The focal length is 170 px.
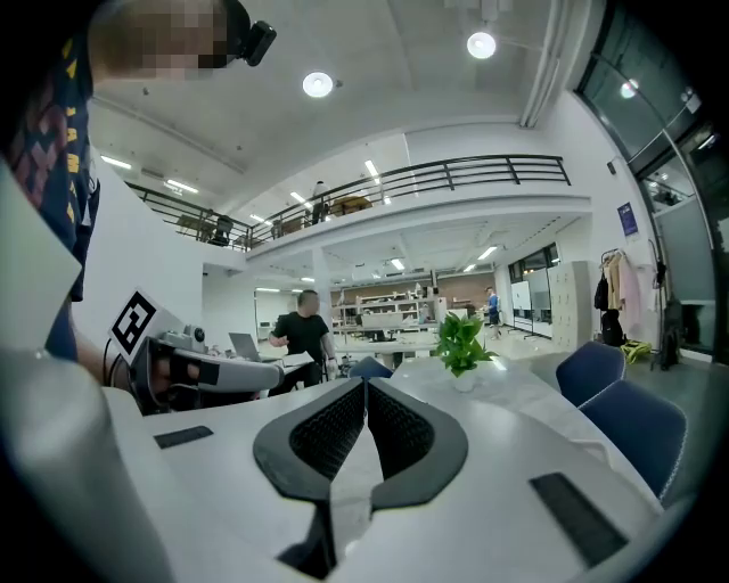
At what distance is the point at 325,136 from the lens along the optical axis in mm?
3238

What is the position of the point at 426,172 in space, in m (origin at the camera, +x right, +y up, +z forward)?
(1.161, 2.310, 2.787)

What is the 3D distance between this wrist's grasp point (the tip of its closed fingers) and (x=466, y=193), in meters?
3.159

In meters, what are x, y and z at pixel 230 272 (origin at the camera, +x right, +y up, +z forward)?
(-4.177, 0.638, 4.502)

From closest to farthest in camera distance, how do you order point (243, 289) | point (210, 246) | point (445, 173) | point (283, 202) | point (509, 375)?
point (509, 375) → point (445, 173) → point (210, 246) → point (243, 289) → point (283, 202)

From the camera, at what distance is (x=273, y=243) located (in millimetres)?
3624

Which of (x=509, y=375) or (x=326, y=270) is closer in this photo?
(x=509, y=375)

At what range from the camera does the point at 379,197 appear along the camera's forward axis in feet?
10.789

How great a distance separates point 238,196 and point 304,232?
12.836 ft

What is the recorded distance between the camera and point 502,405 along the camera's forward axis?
41.3cm

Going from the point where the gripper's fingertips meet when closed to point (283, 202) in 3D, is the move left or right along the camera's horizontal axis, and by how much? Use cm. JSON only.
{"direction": "left", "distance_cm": 328.1}

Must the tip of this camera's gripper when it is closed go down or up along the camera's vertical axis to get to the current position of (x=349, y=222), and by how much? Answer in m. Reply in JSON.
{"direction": "up", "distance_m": 1.324}

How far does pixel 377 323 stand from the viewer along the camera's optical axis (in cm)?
291.2

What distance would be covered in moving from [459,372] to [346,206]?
372.7cm

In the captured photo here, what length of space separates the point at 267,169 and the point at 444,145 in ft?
15.472

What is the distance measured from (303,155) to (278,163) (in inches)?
33.15

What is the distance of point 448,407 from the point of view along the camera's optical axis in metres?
0.496

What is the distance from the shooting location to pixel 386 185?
3.119 metres

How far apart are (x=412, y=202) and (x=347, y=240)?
134.1 cm

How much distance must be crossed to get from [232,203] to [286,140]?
3.077 metres

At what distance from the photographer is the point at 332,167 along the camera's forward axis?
4.738 metres

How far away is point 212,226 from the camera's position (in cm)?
338.8

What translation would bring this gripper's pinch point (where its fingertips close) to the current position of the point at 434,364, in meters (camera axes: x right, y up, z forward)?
(0.412, -0.369, 0.824)

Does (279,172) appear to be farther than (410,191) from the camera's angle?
Yes

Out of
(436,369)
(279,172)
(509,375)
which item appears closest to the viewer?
(509,375)

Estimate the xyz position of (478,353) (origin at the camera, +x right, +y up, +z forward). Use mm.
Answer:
(435, -232, 571)

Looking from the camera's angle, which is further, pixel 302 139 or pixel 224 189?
pixel 224 189
